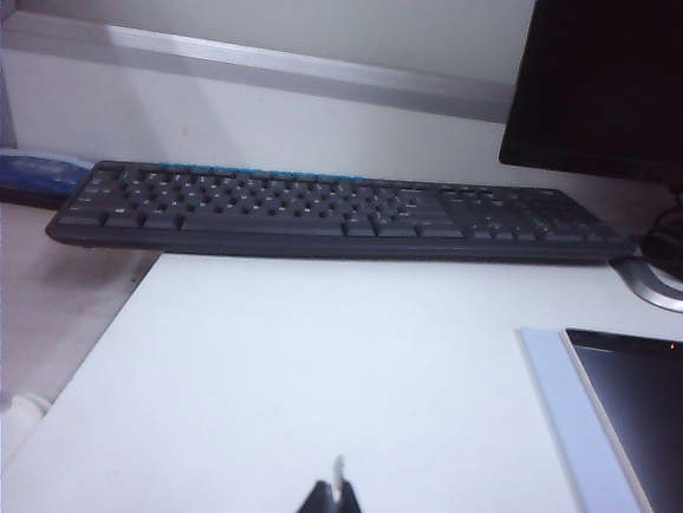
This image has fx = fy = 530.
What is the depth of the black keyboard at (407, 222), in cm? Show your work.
Physical size ≈ 42.6 cm
Endpoints: (67, 202), (621, 236)
Size in the image = √((621 − 67)² + (236 − 202)²) = 555 px
Distance from the camera = focal length × physical size ÷ size in the image = 530 × 42.6 ÷ 555 = 40.7 cm
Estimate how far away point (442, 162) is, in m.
0.59
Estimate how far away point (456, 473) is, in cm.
23.7
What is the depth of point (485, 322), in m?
0.35
